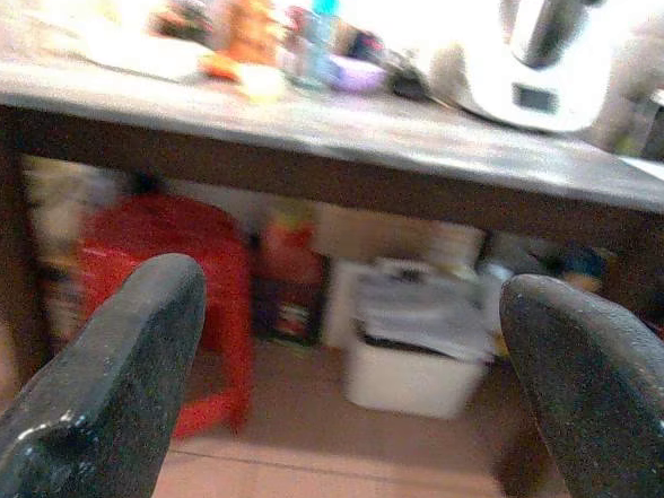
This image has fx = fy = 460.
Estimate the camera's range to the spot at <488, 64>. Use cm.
Looks like 97.6 cm.
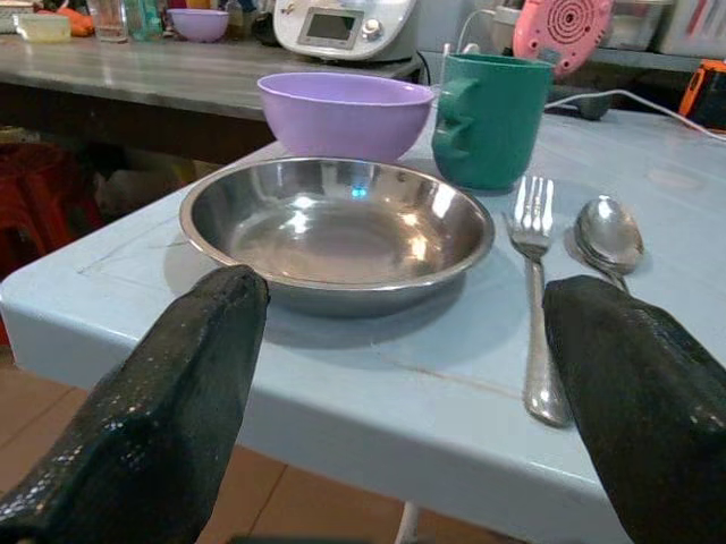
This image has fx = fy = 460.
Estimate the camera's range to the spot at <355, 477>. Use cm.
Looks like 16.7 cm.
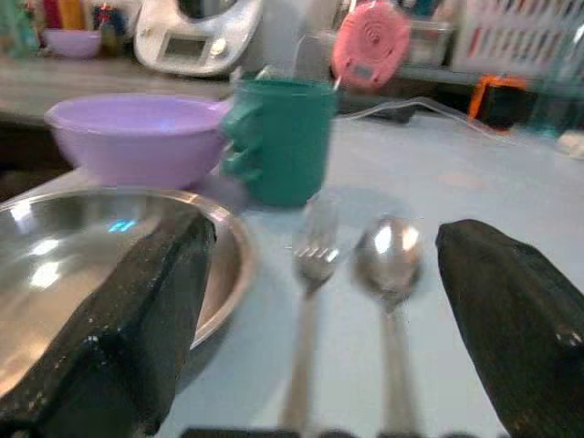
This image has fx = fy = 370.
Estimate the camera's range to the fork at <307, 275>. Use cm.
Looks like 22.6 cm.
